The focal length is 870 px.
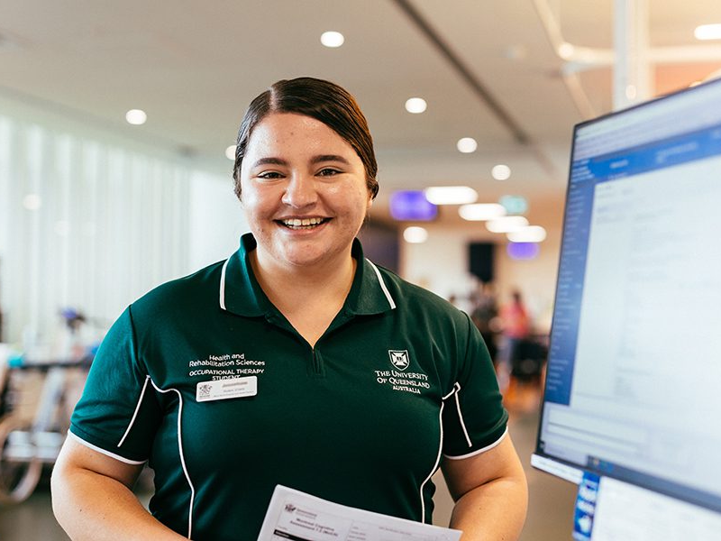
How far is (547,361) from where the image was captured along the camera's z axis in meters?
1.08

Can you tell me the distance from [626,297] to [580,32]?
6.50m

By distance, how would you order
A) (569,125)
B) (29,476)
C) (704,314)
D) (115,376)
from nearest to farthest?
(704,314) < (115,376) < (29,476) < (569,125)

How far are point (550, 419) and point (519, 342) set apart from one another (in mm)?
13306

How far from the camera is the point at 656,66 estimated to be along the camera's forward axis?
7511 mm

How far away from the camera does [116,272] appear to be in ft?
34.6

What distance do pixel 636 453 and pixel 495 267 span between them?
78.8 feet

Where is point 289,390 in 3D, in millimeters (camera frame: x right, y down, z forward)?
(-111, 188, 1358)

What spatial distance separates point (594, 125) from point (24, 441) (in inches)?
236

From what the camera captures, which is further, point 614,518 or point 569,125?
point 569,125

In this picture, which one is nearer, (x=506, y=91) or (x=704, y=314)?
(x=704, y=314)

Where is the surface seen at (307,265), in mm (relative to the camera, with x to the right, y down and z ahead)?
(-87, -8, 1426)

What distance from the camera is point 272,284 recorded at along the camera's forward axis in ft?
4.89

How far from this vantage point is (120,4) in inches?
232

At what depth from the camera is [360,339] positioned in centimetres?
145

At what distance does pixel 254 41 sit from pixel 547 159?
5773 millimetres

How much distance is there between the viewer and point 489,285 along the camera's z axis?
2405 cm

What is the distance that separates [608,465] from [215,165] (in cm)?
1133

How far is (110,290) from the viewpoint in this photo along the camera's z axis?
10.4m

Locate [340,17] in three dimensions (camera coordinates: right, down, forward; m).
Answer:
(-0.14, -1.80, 6.19)

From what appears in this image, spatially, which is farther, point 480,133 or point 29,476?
point 480,133

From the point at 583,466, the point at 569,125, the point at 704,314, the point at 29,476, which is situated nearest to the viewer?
the point at 704,314

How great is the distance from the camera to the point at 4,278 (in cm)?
873
